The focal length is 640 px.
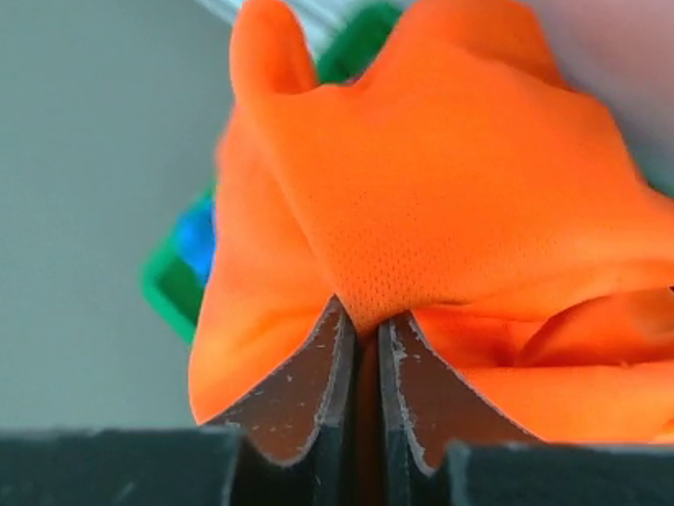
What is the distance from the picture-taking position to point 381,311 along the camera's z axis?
0.125m

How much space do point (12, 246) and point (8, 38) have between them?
190mm

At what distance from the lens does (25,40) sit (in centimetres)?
57.6

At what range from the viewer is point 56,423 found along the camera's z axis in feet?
1.701

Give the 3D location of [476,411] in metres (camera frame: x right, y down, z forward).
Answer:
(0.018, 0.020, 0.081)

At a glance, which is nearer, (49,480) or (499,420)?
(49,480)

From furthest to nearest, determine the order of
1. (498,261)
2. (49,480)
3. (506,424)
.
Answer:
(498,261)
(506,424)
(49,480)

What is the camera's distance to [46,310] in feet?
1.750

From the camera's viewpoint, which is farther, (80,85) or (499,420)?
(80,85)

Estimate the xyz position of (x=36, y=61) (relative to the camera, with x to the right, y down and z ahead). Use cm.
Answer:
(-26.2, -16.8, 56.9)

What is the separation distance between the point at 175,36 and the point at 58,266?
0.210 meters

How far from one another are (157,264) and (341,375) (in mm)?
364

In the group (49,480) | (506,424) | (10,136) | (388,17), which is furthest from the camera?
(10,136)

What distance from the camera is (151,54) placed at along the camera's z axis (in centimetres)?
53.4

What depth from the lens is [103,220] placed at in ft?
1.731

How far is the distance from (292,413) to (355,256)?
0.181 ft

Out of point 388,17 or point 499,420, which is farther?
point 388,17

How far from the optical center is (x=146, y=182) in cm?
52.0

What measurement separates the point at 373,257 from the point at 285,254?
0.029m

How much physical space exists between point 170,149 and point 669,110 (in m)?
0.378

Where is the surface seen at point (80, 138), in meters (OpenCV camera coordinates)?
(-0.212, -0.096, 0.545)

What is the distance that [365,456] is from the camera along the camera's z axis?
10.1 cm

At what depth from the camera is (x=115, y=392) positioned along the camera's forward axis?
0.506 metres
